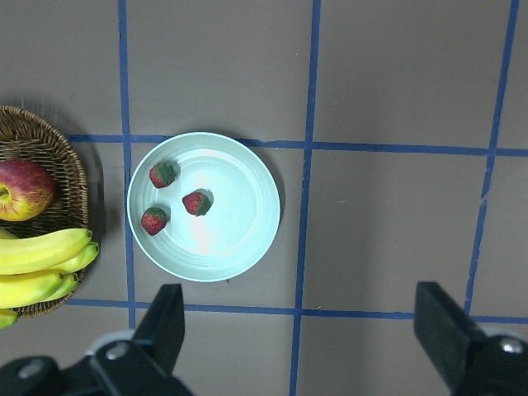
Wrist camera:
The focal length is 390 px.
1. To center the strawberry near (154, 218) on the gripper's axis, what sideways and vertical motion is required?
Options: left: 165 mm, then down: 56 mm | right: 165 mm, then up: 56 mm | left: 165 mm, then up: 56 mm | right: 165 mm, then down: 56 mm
left: 165 mm, then down: 56 mm
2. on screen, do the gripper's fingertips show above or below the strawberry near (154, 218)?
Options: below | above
below
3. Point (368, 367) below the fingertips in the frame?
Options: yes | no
yes
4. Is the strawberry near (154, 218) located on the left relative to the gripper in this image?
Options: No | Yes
Yes
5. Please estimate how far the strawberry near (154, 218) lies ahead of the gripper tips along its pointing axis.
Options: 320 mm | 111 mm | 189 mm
320 mm
